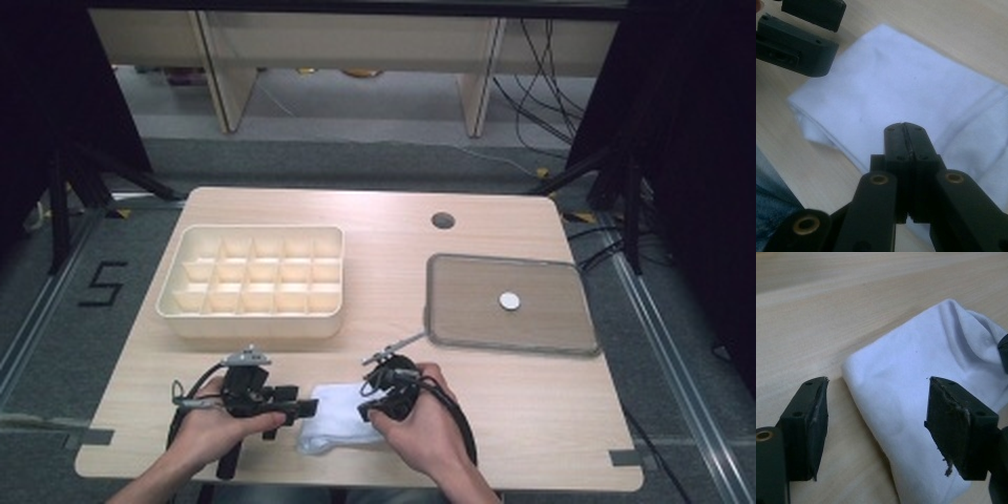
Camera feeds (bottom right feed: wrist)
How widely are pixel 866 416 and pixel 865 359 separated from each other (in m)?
0.029

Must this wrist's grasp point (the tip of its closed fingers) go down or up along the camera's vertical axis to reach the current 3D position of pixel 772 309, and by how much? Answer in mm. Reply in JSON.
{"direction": "up", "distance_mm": 49}

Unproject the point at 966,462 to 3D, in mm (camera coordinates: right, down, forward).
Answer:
(27, 27, 75)

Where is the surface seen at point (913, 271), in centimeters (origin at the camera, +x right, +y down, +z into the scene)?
(3.1, -10.6, 22.9)

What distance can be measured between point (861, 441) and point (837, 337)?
0.067 meters

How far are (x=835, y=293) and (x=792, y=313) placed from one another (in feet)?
0.130

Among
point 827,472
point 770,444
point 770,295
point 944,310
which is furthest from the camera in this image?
point 944,310

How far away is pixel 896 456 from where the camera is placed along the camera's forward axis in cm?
10.5

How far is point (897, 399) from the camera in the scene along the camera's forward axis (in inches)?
4.92

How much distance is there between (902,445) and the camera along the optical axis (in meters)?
0.109

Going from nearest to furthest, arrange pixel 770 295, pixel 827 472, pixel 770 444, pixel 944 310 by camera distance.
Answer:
pixel 770 444 → pixel 827 472 → pixel 770 295 → pixel 944 310

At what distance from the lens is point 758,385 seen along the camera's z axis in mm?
109

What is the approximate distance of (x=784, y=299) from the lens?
5.39 inches

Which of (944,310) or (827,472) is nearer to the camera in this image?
(827,472)

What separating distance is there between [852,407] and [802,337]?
5.1 cm

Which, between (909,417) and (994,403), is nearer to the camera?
(909,417)

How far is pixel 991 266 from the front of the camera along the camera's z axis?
1.109 ft

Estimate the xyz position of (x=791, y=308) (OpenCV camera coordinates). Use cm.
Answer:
(-5.7, -4.4, 13.7)

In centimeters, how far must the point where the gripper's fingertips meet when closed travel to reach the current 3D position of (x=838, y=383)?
3.1

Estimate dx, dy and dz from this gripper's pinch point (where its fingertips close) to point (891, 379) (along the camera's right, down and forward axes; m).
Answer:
(0.007, -0.007, 0.017)

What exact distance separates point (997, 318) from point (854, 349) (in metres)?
0.208

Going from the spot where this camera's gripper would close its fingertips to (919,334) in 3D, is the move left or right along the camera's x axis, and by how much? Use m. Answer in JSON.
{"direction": "right", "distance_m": 0.027}

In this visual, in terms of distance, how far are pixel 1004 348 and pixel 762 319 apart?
0.141 meters

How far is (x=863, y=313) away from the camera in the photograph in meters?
0.168

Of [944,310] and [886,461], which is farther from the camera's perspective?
[944,310]

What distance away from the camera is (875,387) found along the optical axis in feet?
0.381

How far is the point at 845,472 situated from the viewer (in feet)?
0.376
